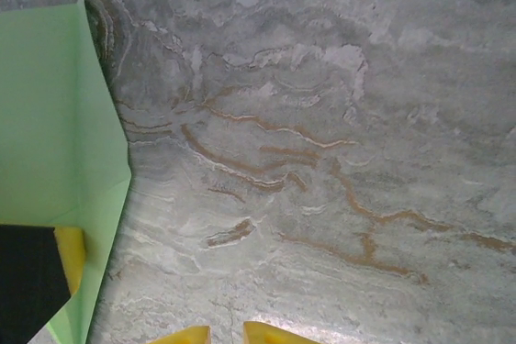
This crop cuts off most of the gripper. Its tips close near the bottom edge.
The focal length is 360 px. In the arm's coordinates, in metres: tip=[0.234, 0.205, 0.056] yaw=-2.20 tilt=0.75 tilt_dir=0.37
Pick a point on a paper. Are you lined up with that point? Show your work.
Paper: pixel (66, 127)
Where the gripper would land, going straight down: (301, 298)
Error right in the picture ≈ -0.134 m
Error up in the picture ≈ 0.074 m
Picture right, in the arm's axes = (cos(yaw), sin(yaw)) = (cos(-2.20), sin(-2.20)) = (-0.589, -0.808)
Picture up, in the arm's axes = (-sin(yaw), cos(yaw)) = (0.808, -0.589)
Move = error right · picture right + error up · picture up = -0.134 · (-0.589, -0.808) + 0.074 · (0.808, -0.589) = (0.139, 0.065) m
Target = tip + move = (0.234, 0.205) + (0.139, 0.065) = (0.373, 0.270) m
Length of the move = √(0.139² + 0.065²) = 0.153 m
Lined up (within 0.02 m)? 0.153 ≥ 0.02, so no
